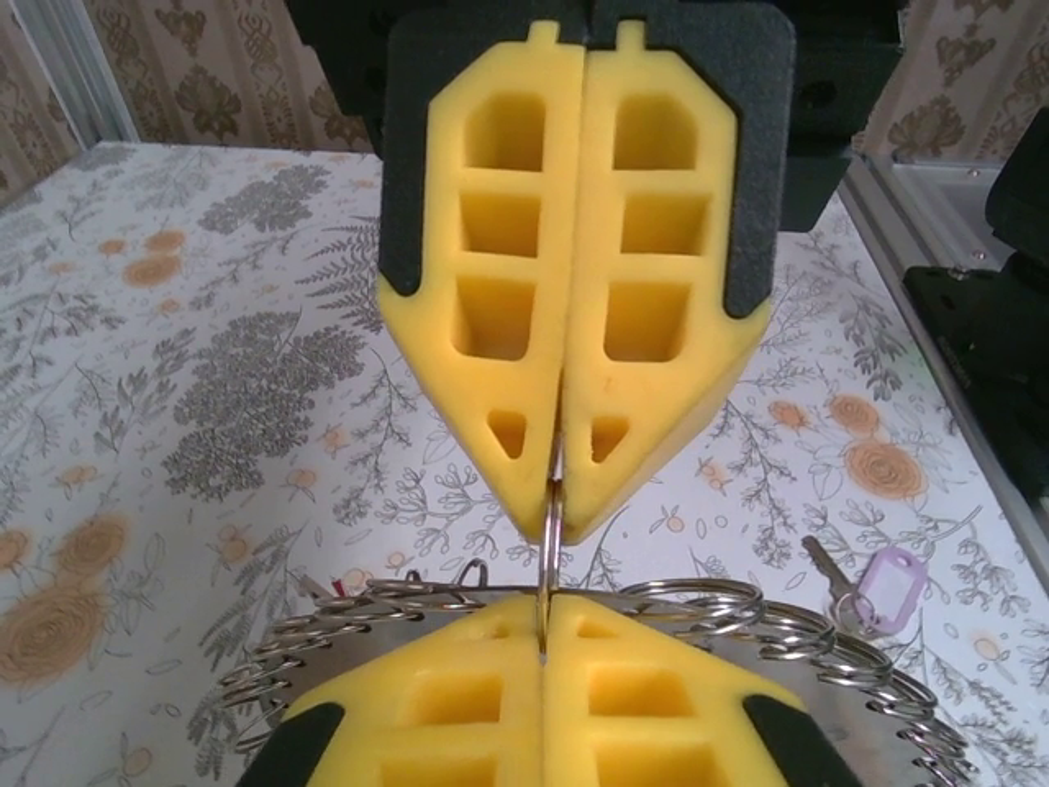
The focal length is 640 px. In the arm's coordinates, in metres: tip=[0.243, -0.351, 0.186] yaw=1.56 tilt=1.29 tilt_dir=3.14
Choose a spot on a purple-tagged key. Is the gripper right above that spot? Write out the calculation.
Purple-tagged key: pixel (885, 582)
Where the gripper would land: (542, 628)
Gap right in the picture ≈ 0.154 m
Gap up in the picture ≈ 0.110 m
Picture right, in the arm's axes = (cos(yaw), sin(yaw)) = (cos(1.56), sin(1.56)) = (0.011, 1.000)
Picture up, in the arm's axes = (-sin(yaw), cos(yaw)) = (-1.000, 0.011)
Move = gap right * picture right + gap up * picture up = 0.154 * (0.011, 1.000) + 0.110 * (-1.000, 0.011) = (-0.108, 0.155) m
Target = tip + move = (0.243, -0.351) + (-0.108, 0.155) = (0.135, -0.196) m
Length of the move = sqrt((-0.108)^2 + 0.155^2) = 0.189 m
Lined up (within 0.02 m)? 0.189 >= 0.02, so no
